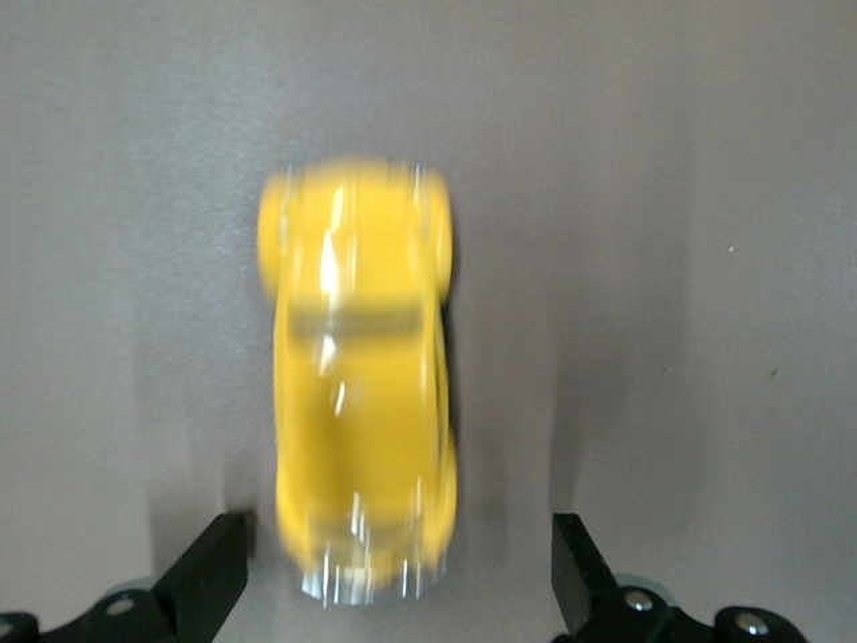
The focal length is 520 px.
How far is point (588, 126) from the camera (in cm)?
14.6
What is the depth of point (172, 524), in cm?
14.3
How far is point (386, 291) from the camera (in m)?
0.122
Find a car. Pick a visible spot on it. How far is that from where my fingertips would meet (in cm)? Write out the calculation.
Where the fingertips would meet: at (400, 523), depth: about 16.4 cm
Car: at (355, 231), depth: about 12.2 cm
Ahead = object depth - fingertip depth = 12.2 - 16.4 = -4.2 cm
Right of the fingertips: about -0.8 cm
Down from the fingertips: about -8.5 cm
Distance = sqrt(ahead^2 + right^2 + down^2) = sqrt((-4.2)^2 + (-0.8)^2 + (-8.5)^2) = 9.5 cm
